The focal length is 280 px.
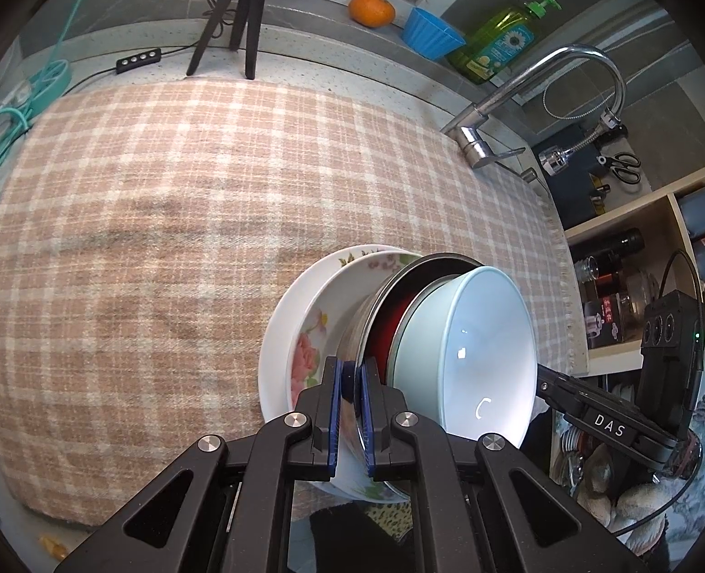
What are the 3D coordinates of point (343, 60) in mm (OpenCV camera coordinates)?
(-14, -370, 351)

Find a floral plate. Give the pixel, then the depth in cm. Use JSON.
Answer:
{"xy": [311, 336], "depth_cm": 15.9}

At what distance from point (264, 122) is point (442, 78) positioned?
1.248 feet

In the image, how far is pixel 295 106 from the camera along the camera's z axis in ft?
0.861

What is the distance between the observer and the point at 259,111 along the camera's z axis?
0.239 meters

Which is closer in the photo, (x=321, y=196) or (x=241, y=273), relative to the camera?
(x=241, y=273)

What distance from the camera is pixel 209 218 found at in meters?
0.191

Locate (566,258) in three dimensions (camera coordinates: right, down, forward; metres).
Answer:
(0.485, -0.067, 0.500)

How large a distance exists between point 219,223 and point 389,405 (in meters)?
0.180

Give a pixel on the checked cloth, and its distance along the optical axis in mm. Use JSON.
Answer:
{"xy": [174, 217], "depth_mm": 178}

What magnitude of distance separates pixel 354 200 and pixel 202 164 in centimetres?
14.3

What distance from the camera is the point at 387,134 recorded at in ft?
1.037

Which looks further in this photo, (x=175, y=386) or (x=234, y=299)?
(x=234, y=299)

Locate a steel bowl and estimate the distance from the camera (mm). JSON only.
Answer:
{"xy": [356, 327], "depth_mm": 125}

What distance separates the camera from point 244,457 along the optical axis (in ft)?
0.204

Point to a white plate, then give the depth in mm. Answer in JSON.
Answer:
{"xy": [276, 340], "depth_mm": 167}

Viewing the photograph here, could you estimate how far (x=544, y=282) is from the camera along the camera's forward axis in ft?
1.382

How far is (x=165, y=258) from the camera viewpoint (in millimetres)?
171

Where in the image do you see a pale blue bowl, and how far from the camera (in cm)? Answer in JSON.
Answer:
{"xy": [484, 349], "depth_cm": 14.5}

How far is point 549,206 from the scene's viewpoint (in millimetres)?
531

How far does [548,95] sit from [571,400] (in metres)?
0.775

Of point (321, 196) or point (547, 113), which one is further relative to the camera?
point (547, 113)
